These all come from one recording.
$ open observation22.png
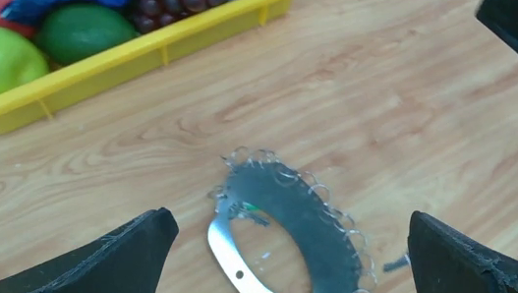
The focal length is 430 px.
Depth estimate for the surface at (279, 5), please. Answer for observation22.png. around 50.5 cm
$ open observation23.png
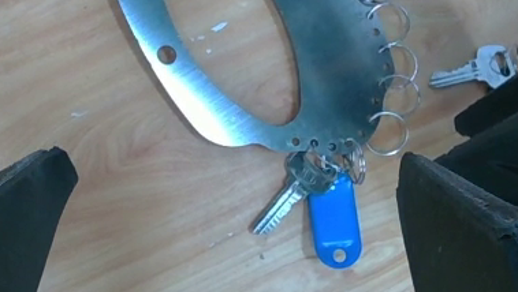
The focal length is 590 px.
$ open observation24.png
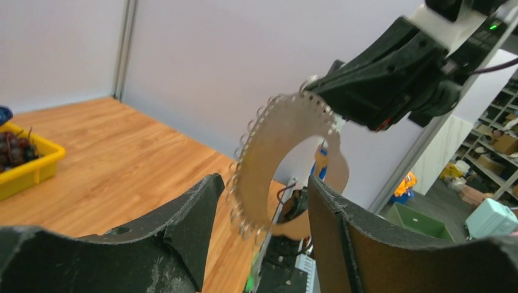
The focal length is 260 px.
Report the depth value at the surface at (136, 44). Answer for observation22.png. around 40.6 cm
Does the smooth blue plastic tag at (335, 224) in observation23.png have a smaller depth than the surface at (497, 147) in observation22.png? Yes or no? yes
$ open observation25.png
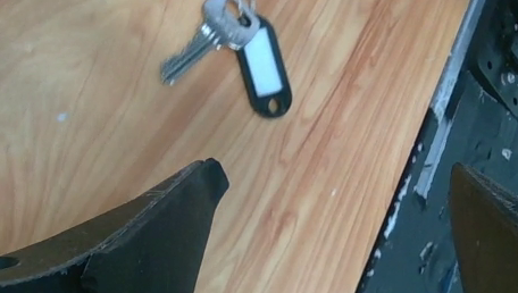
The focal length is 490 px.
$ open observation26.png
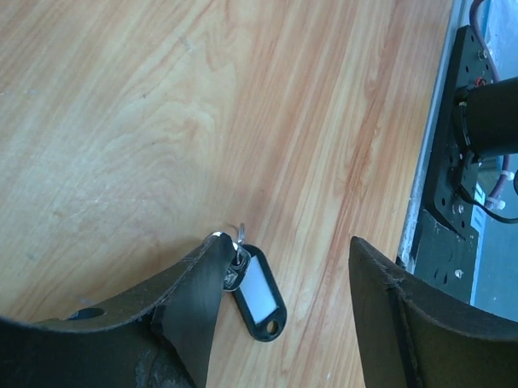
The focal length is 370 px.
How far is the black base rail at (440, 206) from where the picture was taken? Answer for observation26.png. around 27.7 cm
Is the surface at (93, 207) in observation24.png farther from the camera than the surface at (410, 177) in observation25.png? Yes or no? yes
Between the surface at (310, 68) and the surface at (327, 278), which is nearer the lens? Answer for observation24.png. the surface at (327, 278)
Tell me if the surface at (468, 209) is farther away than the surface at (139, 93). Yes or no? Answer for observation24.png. yes
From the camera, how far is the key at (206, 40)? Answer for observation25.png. around 21.1 cm
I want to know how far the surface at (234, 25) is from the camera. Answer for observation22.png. around 48.2 cm
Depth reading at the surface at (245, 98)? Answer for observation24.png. around 88.4 cm
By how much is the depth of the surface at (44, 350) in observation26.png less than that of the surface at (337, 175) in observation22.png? 39.8 cm
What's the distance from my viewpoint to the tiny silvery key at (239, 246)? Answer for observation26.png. around 16.6 cm
